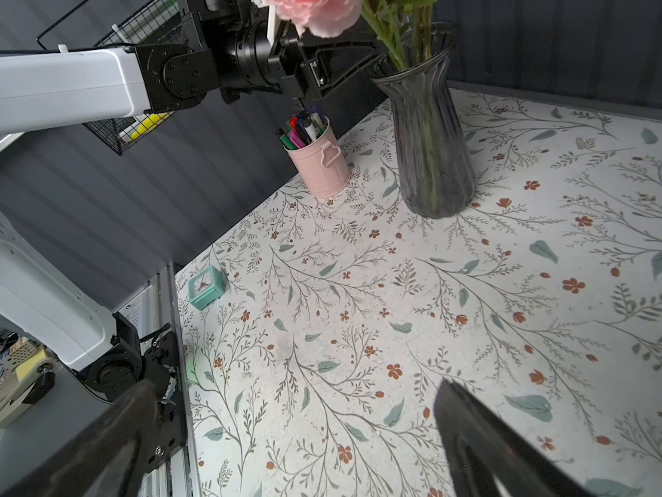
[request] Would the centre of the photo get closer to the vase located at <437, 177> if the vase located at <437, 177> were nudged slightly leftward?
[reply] yes
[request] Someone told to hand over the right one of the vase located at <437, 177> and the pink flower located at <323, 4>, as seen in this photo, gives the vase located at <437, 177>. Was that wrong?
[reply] no
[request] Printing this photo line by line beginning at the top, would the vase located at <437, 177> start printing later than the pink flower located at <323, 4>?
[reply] yes
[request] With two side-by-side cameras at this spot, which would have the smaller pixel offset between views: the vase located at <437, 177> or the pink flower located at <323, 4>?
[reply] the vase
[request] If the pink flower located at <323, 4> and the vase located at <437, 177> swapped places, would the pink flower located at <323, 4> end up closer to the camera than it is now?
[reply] no
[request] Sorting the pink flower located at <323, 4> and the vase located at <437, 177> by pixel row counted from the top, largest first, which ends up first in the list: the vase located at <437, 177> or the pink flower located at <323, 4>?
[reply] the vase
